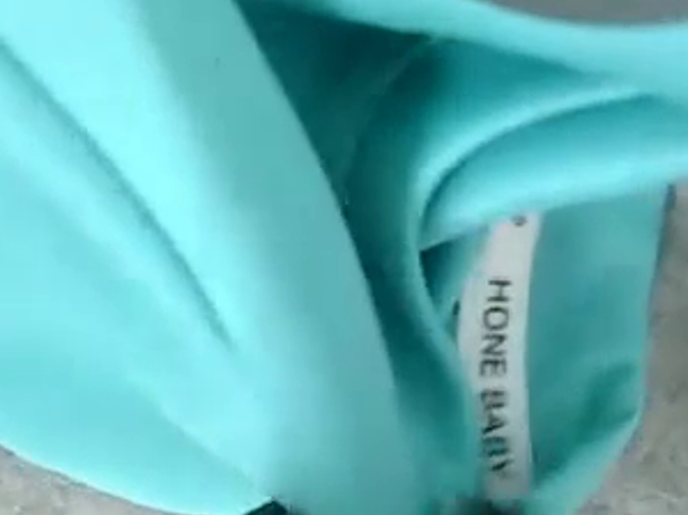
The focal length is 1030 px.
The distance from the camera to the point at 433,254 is 12.5 cm.
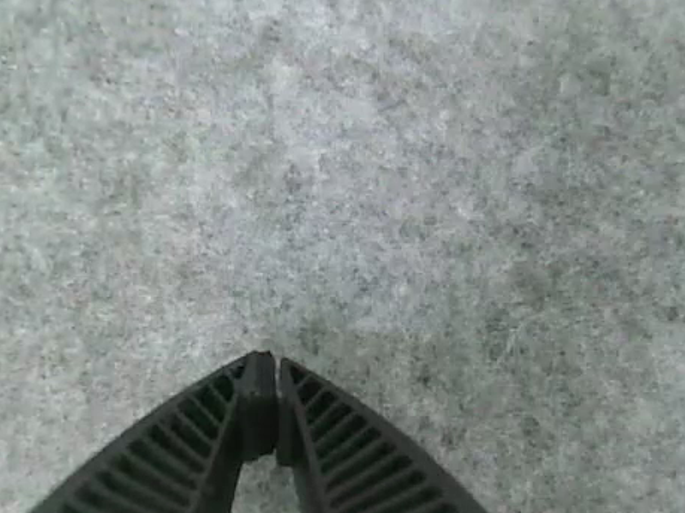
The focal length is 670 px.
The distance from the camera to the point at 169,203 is 14.4 cm.
